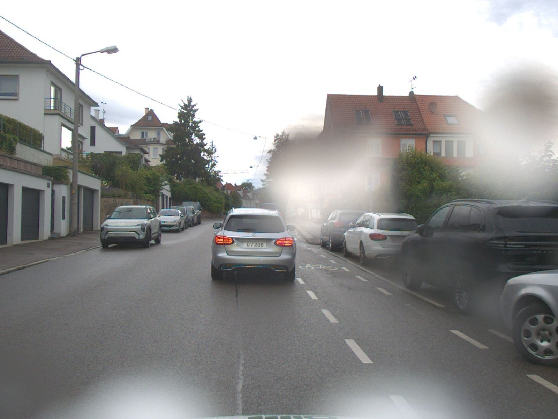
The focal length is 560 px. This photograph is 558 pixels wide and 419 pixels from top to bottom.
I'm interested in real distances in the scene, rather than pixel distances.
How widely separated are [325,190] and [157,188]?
713 inches

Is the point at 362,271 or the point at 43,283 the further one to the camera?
the point at 362,271

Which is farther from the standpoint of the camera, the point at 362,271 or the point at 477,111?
the point at 477,111

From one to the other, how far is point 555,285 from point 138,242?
17.8 m

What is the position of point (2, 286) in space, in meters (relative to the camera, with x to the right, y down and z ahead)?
(-5.54, 1.48, 11.17)

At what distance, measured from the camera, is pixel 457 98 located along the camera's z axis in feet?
198

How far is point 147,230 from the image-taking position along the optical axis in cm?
2162

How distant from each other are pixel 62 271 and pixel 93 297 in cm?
466

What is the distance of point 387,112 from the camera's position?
191ft

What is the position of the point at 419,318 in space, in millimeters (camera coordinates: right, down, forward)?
(2001, 1472, 8078)

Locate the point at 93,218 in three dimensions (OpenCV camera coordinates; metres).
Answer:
(-10.78, 0.47, 32.39)

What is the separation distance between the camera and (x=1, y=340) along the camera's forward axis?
6.67m

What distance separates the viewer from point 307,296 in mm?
9886

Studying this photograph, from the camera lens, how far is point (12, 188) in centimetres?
2015

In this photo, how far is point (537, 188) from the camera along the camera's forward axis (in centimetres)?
1432

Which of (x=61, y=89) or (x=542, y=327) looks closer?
(x=542, y=327)

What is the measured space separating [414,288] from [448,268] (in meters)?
1.92

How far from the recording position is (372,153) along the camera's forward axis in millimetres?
55517

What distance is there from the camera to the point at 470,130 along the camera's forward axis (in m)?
56.4

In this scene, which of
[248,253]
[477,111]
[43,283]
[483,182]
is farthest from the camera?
[477,111]

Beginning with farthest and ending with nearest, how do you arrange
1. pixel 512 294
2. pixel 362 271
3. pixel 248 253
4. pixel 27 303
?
pixel 362 271, pixel 248 253, pixel 27 303, pixel 512 294

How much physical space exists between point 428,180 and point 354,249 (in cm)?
593

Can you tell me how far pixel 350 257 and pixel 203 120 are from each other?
58500 mm
